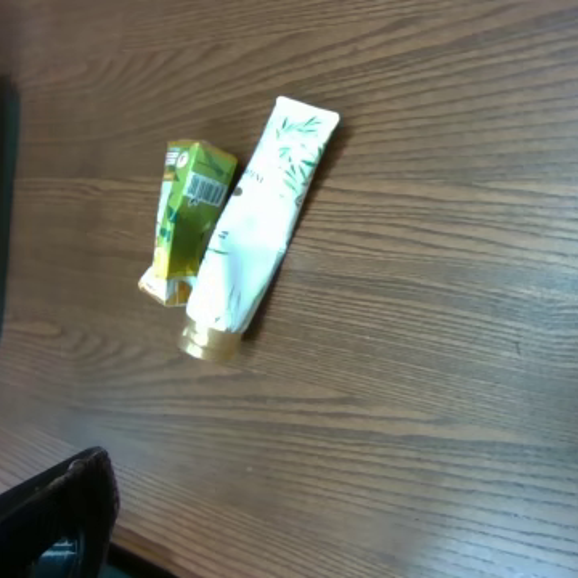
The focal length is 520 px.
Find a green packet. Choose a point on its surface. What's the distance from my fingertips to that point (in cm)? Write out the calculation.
Where the fingertips would meet: pixel (363, 478), depth: about 9.5 cm
Green packet: pixel (199, 167), depth: about 41.0 cm
Ahead = object depth - fingertip depth = 41.0 - 9.5 = 31.5 cm
Right of the fingertips: about -12.9 cm
Down from the fingertips: about -12.9 cm
Distance = sqrt(ahead^2 + right^2 + down^2) = sqrt(31.5^2 + (-12.9)^2 + (-12.9)^2) = 36.4 cm
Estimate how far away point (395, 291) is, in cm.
38.3
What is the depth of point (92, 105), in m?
0.545
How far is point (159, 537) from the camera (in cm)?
49.2
